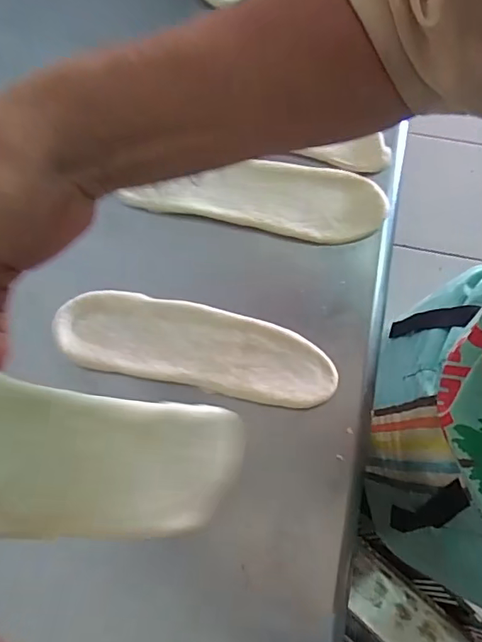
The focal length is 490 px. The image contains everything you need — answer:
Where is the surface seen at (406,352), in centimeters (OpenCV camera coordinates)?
(20.1, 3.8, 59.5)

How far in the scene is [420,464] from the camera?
1.617 ft

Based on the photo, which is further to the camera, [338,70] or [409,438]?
[409,438]

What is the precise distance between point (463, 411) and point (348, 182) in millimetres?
247

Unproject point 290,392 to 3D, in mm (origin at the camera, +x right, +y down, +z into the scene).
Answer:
(41, 59, 406)

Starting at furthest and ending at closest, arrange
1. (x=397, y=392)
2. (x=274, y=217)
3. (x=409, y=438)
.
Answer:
(x=397, y=392) > (x=409, y=438) > (x=274, y=217)

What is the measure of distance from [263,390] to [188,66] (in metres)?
0.261

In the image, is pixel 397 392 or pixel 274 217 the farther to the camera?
pixel 397 392

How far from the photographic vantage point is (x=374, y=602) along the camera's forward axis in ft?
3.600

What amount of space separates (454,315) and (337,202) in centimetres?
17.1

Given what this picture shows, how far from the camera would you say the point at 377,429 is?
2.104ft

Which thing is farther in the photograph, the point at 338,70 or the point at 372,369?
the point at 372,369

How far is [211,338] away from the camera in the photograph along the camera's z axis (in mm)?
422

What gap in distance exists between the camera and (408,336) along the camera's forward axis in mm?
598

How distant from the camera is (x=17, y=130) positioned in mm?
189

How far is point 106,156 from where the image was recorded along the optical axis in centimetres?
21.6

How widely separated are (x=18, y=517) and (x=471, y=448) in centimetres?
25.8

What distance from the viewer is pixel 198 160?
0.243 meters

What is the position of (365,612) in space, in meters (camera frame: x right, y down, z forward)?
(0.271, 0.634, 1.081)

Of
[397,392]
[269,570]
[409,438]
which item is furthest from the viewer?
[269,570]

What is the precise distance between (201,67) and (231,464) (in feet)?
0.774

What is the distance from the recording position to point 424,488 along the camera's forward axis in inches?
19.07

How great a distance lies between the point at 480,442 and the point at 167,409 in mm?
194
